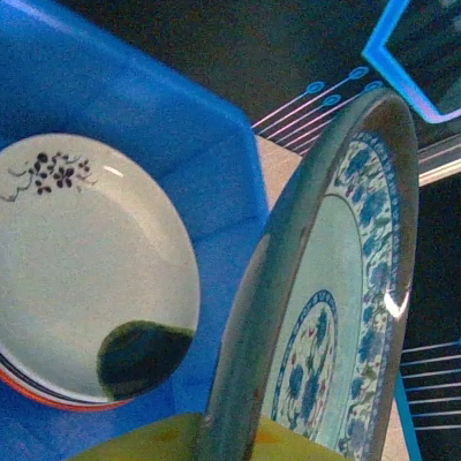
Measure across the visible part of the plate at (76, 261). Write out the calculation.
Physical span ≈ 14.6 cm
Edges: (61, 133), (94, 402)
Span in pixels = √((94 - 61)² + (402 - 133)²) = 271 px
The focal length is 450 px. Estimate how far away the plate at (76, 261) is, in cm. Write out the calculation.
Depth = focal length · physical span / span in pixels = 450 · 14.6 / 271 = 24.2 cm
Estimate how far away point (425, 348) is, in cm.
64.3
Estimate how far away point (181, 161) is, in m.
0.32
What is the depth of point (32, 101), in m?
0.24
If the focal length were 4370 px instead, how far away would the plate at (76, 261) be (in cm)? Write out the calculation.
Depth = focal length · physical span / span in pixels = 4370 · 14.6 / 271 = 235.4 cm
